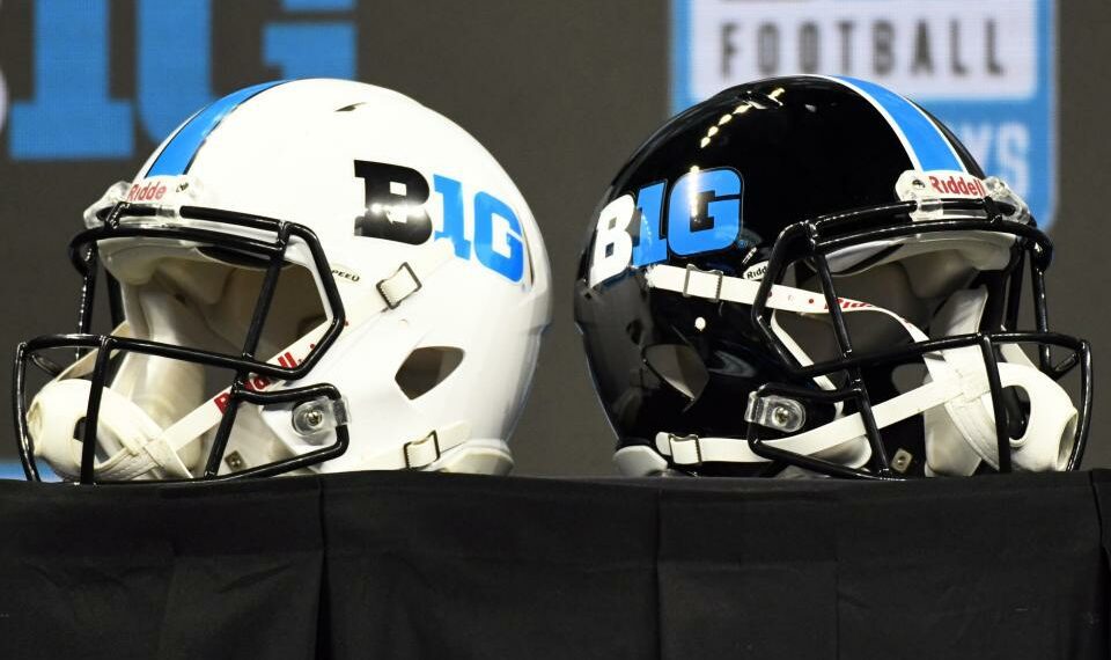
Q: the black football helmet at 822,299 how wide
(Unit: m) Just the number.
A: 0.24
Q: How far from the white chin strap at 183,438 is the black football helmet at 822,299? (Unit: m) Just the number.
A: 0.38
